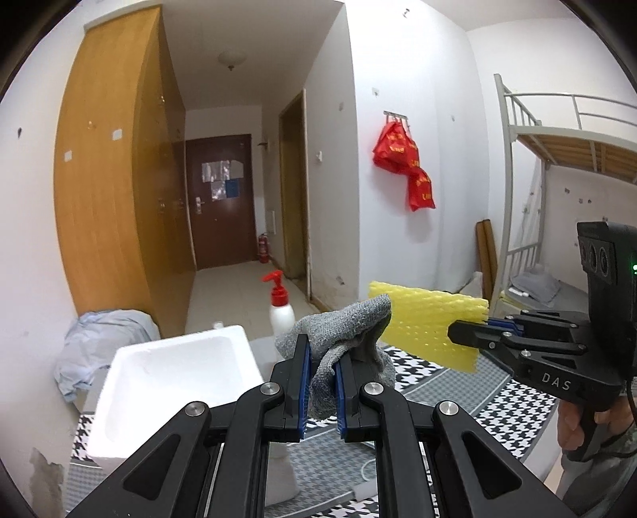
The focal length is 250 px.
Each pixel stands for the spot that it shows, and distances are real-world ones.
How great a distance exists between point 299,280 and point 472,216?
6.571 feet

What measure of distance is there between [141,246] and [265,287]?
5.820 ft

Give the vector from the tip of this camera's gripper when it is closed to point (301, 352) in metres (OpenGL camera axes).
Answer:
(-0.008, 0.003, 0.031)

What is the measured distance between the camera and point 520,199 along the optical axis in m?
1.618

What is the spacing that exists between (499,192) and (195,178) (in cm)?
387.1

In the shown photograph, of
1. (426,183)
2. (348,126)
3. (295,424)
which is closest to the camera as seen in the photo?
(295,424)

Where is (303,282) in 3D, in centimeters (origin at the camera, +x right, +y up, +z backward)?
(-19.4, -5.8, -279.0)

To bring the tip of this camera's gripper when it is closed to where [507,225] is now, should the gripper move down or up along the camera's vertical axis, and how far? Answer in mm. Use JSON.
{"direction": "up", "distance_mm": 329}

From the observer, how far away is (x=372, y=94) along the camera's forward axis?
1.185 m

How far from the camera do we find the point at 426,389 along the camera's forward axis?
0.364m

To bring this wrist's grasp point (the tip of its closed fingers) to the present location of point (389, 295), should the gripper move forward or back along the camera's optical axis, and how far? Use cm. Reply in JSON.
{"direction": "forward", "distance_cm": 7.7}

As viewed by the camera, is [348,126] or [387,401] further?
[348,126]

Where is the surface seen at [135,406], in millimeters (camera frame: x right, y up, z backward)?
(-214, -149, -194)

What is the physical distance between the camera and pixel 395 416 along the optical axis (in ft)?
0.210

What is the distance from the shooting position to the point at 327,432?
11.94 inches

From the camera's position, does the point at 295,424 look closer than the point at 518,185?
Yes

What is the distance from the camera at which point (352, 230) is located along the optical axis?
1506 mm

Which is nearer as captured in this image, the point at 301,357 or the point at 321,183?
the point at 301,357

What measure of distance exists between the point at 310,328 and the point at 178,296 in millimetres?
2211

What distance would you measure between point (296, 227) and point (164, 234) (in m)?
1.548

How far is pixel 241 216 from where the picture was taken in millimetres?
3571

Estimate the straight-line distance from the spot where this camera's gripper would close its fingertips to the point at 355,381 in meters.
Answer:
0.048

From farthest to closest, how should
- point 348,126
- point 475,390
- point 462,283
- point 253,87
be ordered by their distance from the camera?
point 253,87, point 462,283, point 348,126, point 475,390

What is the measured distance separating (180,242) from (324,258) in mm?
1677

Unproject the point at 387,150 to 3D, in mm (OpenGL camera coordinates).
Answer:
(382, 725, -1230)

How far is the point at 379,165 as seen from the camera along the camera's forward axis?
131.7cm

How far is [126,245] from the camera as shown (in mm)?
999
